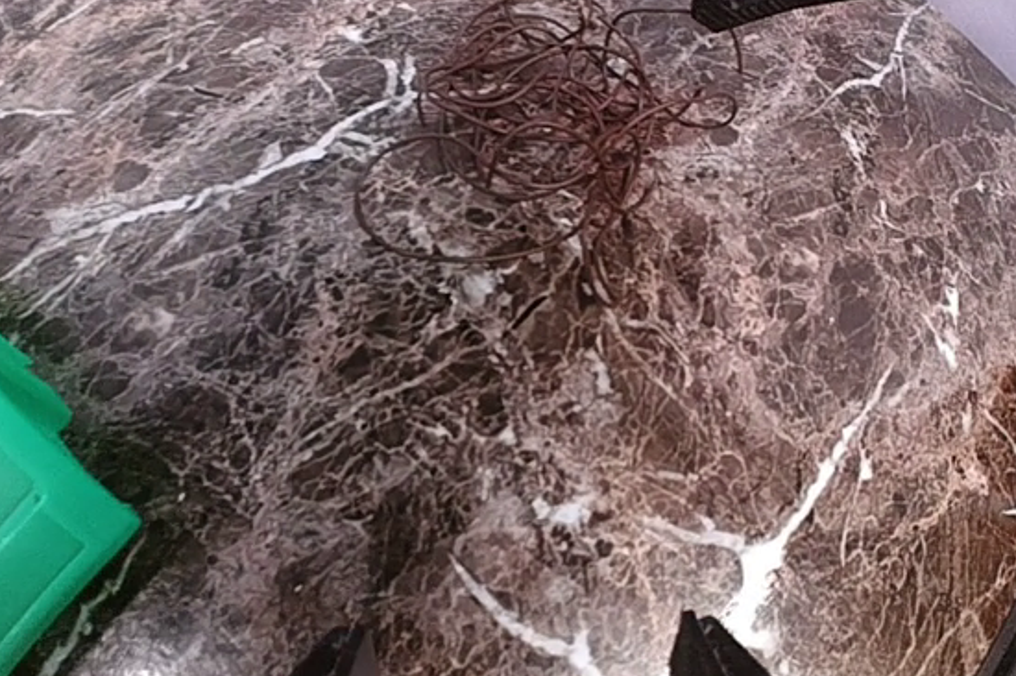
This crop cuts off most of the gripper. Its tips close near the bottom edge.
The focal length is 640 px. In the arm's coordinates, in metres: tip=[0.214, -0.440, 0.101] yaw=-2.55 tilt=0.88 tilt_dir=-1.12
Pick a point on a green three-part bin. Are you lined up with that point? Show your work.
Green three-part bin: pixel (28, 527)
Spot straight below the gripper: (477, 632)
Gap right in the image ≈ -0.119 m
Gap up in the image ≈ 0.015 m
Image right, in the arm's axes = (cos(yaw), sin(yaw)) = (cos(-2.55), sin(-2.55)) = (-0.830, -0.558)
Image up, in the arm's axes = (-sin(yaw), cos(yaw)) = (0.558, -0.830)
Move = gap right * image right + gap up * image up = -0.119 * (-0.830, -0.558) + 0.015 * (0.558, -0.830) = (0.107, 0.054) m
New position = tip + move = (0.214, -0.440) + (0.107, 0.054) = (0.321, -0.386) m
Length of the move = sqrt(0.107^2 + 0.054^2) = 0.120 m
Lined up (within 0.02 m)? 0.120 >= 0.02, so no
